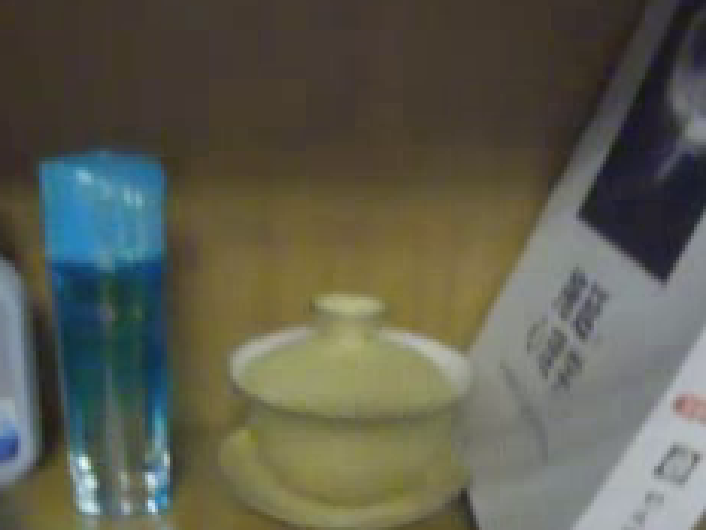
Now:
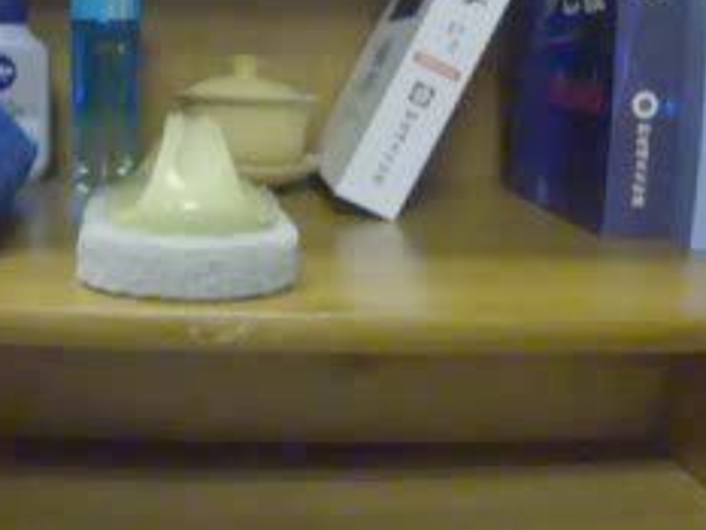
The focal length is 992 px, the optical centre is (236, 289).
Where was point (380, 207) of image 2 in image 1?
out of view
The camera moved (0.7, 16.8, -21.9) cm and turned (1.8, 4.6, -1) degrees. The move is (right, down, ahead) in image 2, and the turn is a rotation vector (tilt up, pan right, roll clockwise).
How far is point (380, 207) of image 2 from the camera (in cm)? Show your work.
Same point in image 1: out of view, so can't triangulate
Depth ≈ 47.6 cm
